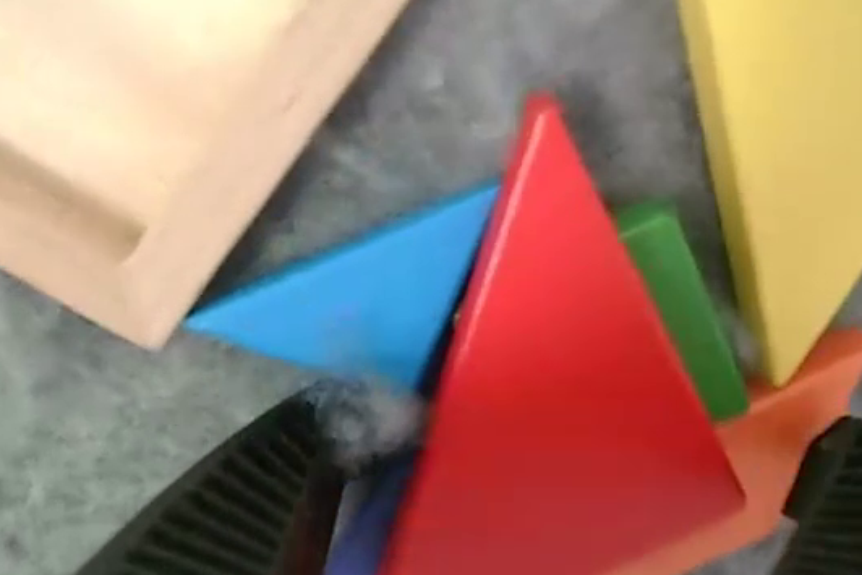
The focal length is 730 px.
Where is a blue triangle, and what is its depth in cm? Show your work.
Location: (354, 308)
Endpoints: (338, 248), (400, 392)
Size in pixels = √((400 − 338)² + (392 − 248)²) = 157 px
Physical size ≈ 2.3 cm
Depth = focal length × physical size ÷ size in pixels = 730 × 2.3 ÷ 157 = 10.7 cm
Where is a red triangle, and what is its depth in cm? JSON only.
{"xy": [572, 415], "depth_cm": 10.0}
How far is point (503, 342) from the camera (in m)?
0.095
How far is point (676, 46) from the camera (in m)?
0.103
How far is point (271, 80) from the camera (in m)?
0.091
